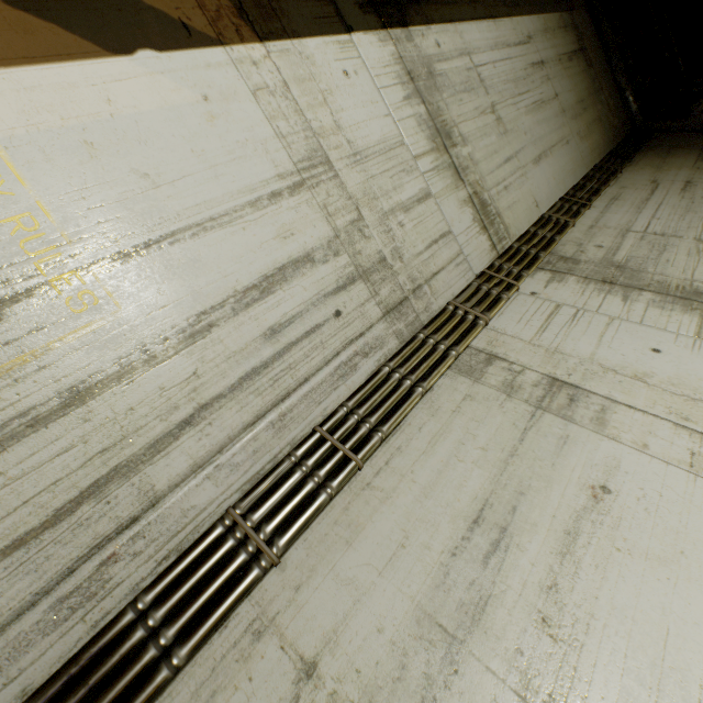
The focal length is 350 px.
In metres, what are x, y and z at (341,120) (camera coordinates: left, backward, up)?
(0.07, -2.42, 1.59)

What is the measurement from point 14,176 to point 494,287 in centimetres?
285

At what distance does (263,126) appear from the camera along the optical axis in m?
2.07

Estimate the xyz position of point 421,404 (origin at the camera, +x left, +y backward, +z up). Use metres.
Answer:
(-0.41, -2.06, -0.31)

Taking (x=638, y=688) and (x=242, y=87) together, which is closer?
(x=638, y=688)

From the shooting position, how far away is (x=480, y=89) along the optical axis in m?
3.52

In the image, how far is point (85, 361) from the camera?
144 centimetres

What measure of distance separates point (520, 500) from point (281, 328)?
4.73 ft

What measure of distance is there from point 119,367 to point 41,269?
478mm

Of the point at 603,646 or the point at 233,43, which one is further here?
the point at 233,43

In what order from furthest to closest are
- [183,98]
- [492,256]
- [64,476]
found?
[492,256], [183,98], [64,476]

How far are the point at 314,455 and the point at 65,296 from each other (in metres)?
1.29

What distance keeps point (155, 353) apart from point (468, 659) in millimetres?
1699

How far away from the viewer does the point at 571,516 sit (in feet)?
4.93

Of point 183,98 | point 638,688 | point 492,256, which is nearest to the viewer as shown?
point 638,688

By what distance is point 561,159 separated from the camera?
435 centimetres

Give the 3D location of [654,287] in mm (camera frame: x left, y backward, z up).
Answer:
(-2309, -2682, 490)

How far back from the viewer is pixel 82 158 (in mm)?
1545

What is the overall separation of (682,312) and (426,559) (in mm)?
2475

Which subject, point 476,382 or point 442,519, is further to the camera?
point 476,382

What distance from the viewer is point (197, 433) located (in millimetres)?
1637

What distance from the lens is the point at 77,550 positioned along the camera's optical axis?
135 cm

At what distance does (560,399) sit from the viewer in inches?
78.0
